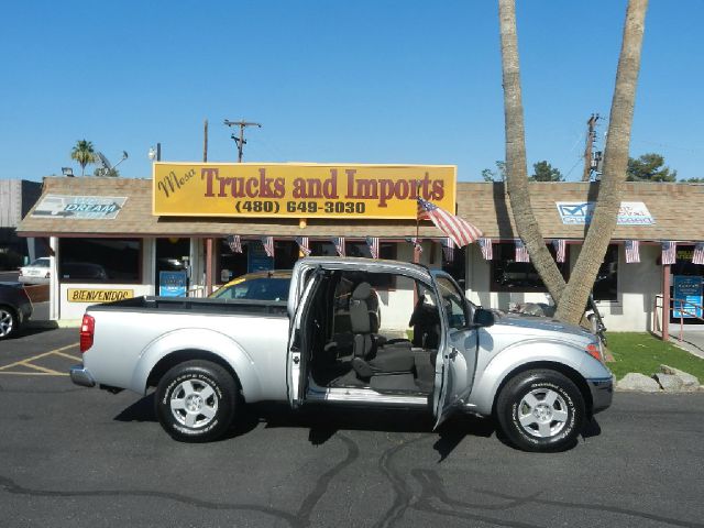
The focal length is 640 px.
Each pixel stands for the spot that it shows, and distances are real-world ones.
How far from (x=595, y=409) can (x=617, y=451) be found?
1.54 ft

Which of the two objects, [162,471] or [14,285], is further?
[14,285]

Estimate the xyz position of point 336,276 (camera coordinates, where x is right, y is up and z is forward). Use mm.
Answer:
(-172, -136, 6934)

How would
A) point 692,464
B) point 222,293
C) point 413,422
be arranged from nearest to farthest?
point 692,464
point 413,422
point 222,293

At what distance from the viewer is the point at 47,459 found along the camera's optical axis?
5758 mm

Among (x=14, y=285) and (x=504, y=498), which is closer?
(x=504, y=498)

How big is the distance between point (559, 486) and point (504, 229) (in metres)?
10.3

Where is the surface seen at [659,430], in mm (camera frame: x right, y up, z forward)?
(3371, -1827, 7055)

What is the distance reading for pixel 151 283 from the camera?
54.4 feet

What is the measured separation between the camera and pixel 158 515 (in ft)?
15.0

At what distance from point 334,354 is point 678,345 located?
9.60 meters

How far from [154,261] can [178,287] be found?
93 cm

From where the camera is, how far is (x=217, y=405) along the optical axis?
616 cm

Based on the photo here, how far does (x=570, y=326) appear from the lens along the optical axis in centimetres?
673

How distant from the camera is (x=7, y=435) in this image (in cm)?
651

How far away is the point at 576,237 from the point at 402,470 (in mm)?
10627

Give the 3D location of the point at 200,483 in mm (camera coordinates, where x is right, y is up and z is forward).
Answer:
(-1220, -1771, 5191)

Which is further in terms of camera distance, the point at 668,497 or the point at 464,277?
the point at 464,277

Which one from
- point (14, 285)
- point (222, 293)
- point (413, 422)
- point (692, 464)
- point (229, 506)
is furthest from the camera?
point (14, 285)

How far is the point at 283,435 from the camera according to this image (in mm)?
6598

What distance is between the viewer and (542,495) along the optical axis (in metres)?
5.06

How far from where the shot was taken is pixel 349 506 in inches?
188

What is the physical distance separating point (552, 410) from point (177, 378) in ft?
11.8
